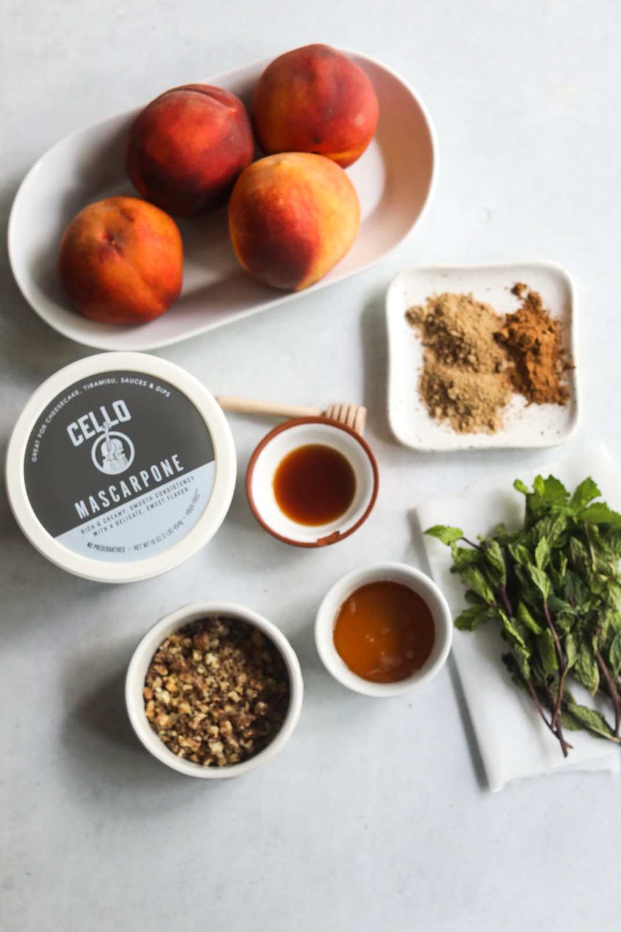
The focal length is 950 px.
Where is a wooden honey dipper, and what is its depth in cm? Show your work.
Pixel: (298, 410)
Edges: (216, 399), (365, 417)
Apparent span = √((365 − 216)² + (417 − 399)²) = 150 px
Real span ≈ 8.3 cm
Depth = focal length × real span ÷ apparent span = 950 × 8.3 ÷ 150 = 52.6 cm
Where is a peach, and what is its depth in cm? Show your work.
Pixel: (292, 218)
Edges: (265, 283), (320, 155)
Apparent span = √((320 − 265)² + (283 − 155)²) = 139 px
Real span ≈ 6.9 cm
Depth = focal length × real span ÷ apparent span = 950 × 6.9 ÷ 139 = 47.2 cm
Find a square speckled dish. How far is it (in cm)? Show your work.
Pixel: (504, 301)
Edges: (444, 450), (508, 264)
Apparent span = √((508 − 444)² + (450 − 264)²) = 197 px
Real span ≈ 11.1 cm
Depth = focal length × real span ÷ apparent span = 950 × 11.1 ÷ 197 = 53.5 cm
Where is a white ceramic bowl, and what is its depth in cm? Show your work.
Pixel: (143, 665)
Edges: (126, 705), (298, 665)
Apparent span = √((298 − 126)² + (705 − 665)²) = 177 px
Real span ≈ 8.8 cm
Depth = focal length × real span ÷ apparent span = 950 × 8.8 ÷ 177 = 47.2 cm
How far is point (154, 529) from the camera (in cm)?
46.5
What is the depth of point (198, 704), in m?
0.49
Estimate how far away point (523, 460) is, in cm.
54.1
